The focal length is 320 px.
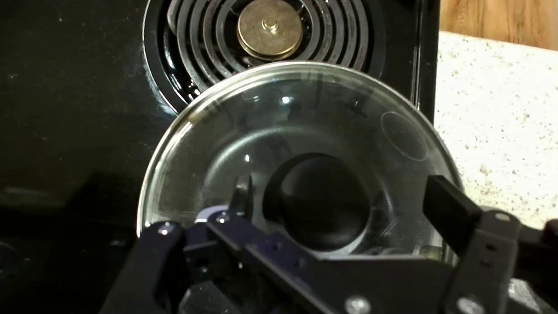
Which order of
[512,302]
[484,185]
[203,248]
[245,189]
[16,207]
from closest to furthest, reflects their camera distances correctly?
[512,302]
[203,248]
[245,189]
[16,207]
[484,185]

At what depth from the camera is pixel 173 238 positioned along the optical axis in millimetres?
102

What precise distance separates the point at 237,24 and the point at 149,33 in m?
0.083

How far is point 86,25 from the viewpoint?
302mm

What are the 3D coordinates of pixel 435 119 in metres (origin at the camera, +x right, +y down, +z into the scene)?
(0.179, -0.044, 0.370)

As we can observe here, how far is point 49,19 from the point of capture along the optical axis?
300 millimetres

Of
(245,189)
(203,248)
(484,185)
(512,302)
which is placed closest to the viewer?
(512,302)

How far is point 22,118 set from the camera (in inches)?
11.12

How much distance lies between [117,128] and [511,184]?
419mm

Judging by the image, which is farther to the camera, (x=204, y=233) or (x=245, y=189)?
(x=245, y=189)

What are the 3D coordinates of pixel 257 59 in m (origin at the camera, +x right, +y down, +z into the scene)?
(-0.022, -0.092, 0.299)

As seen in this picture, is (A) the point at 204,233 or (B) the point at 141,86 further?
(B) the point at 141,86

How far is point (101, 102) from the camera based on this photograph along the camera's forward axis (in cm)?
29.1

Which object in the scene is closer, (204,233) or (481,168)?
(204,233)

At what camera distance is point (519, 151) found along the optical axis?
1.217 feet

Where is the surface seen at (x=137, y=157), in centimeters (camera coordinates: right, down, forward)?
(-12.7, 0.0, 28.5)

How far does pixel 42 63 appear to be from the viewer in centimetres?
29.2

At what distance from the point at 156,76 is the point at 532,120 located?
42.3 centimetres

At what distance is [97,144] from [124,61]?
8.1 cm

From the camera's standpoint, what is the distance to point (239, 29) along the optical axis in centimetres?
30.0

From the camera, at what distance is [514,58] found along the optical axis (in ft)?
1.290

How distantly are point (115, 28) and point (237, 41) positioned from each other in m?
0.117
